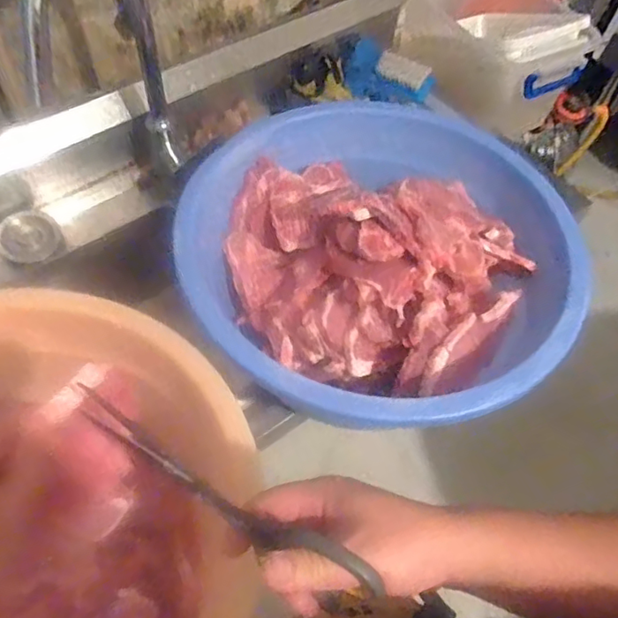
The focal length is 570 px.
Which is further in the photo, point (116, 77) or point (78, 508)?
point (116, 77)

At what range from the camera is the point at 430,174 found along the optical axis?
2.407 feet

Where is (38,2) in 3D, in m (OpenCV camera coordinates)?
(-0.231, -0.260, 0.491)

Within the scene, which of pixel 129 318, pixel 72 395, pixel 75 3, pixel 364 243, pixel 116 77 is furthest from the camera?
pixel 116 77

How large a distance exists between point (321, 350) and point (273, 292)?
4.00 inches

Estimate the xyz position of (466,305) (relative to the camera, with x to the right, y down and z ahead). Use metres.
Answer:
(0.170, -0.002, 0.627)

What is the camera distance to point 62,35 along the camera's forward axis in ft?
2.57

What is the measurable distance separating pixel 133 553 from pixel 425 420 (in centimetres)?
29.7

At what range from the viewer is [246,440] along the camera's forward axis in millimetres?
470

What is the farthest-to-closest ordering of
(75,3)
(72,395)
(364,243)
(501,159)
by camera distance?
(75,3) → (501,159) → (364,243) → (72,395)

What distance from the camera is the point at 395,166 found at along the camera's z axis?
74.7cm

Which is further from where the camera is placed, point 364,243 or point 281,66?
point 281,66

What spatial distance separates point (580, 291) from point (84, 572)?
1.810ft

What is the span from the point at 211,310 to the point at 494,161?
38.2cm

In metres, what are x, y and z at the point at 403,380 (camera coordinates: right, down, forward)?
(0.096, 0.074, 0.587)

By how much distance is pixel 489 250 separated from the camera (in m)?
0.64

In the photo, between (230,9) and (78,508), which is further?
(230,9)

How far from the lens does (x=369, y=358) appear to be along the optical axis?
62.8cm

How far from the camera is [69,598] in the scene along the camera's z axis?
0.50m

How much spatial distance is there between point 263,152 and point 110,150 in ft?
0.91

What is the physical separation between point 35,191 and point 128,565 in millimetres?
521

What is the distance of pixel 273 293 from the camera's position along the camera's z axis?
2.243ft

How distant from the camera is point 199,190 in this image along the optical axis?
0.62 m
